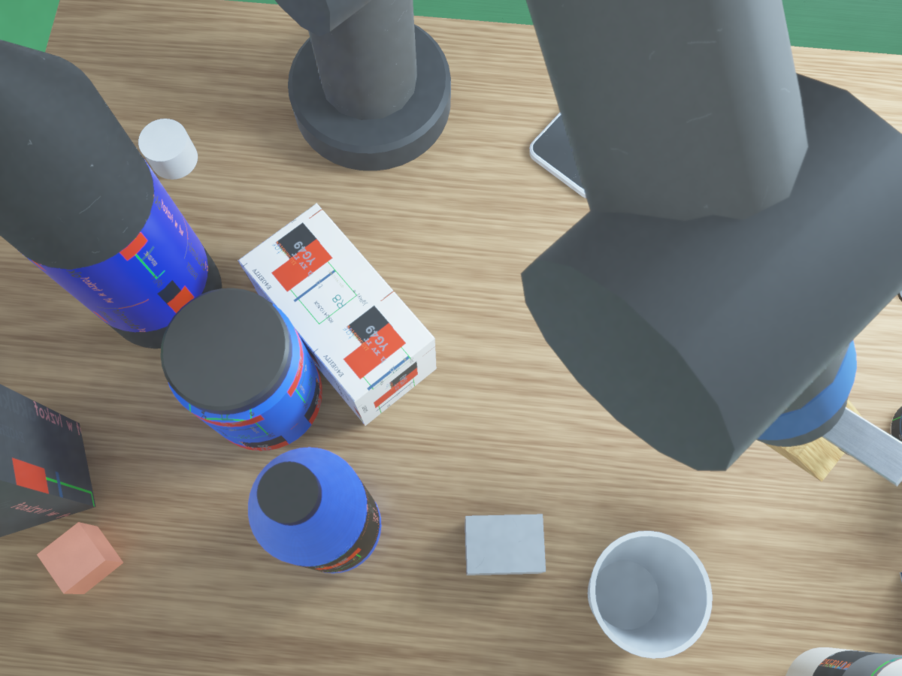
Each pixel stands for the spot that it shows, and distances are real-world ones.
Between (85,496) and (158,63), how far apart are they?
0.36m

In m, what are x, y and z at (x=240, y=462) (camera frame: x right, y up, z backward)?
(-0.149, -0.088, -0.598)

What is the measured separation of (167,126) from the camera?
0.65m

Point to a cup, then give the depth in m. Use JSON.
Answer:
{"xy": [650, 594], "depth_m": 0.568}

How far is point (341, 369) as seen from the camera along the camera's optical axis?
541mm

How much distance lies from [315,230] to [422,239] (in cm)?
10.7

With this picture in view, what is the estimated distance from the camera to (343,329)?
549mm

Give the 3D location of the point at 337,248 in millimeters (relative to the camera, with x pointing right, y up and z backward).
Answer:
(-76, 60, -566)

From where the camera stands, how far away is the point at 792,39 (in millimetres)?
895

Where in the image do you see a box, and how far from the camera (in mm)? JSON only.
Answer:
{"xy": [342, 312], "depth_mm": 552}

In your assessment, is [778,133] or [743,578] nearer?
[778,133]

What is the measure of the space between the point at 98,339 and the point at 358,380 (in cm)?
22.1

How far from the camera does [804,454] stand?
0.47m

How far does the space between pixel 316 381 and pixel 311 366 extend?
2.2cm

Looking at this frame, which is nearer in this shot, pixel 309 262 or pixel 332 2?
pixel 332 2

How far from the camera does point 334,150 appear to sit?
2.113 feet

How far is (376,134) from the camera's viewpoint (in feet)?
2.10

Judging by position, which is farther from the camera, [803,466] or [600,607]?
[600,607]

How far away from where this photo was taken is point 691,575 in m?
0.51
